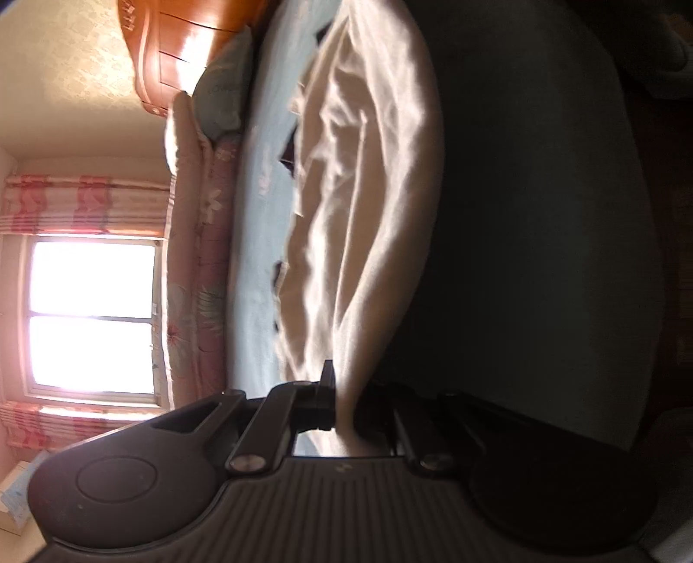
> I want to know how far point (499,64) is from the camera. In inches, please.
Somewhere near 4.4 inches.
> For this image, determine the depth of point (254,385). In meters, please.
0.557 meters, roughly.
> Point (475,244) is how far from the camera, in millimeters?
Its depth is about 134 millimeters.
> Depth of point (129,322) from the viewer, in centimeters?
The camera is 223.4 centimeters from point (129,322).
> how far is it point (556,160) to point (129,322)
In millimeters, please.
approx 2834 millimeters
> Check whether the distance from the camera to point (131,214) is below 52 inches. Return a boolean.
false
